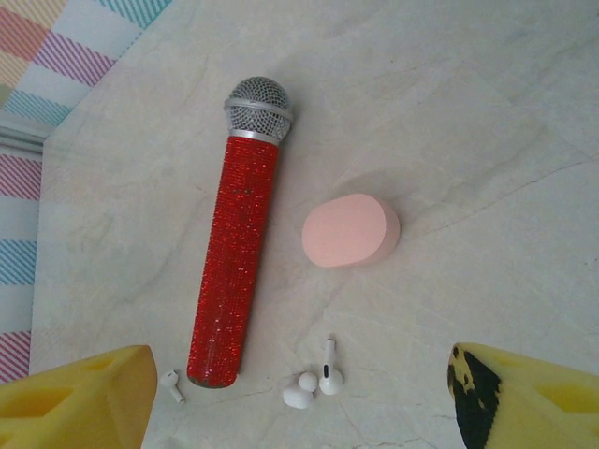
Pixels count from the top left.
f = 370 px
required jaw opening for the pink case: 4 cm
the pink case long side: 6 cm
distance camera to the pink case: 21 cm
